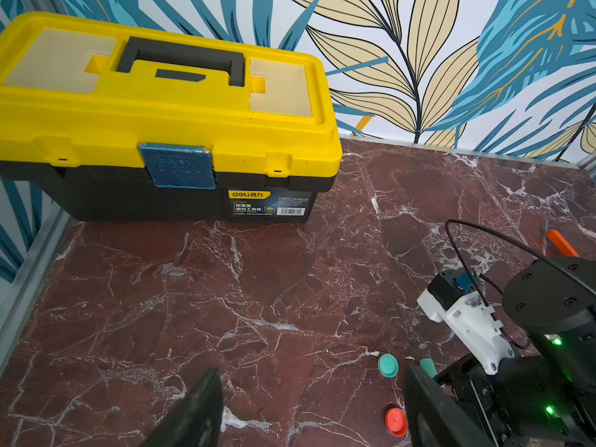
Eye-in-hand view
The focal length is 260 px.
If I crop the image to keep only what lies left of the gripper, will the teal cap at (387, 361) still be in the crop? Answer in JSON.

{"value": "no"}

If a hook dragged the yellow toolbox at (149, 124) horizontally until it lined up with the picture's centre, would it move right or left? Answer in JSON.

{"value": "right"}

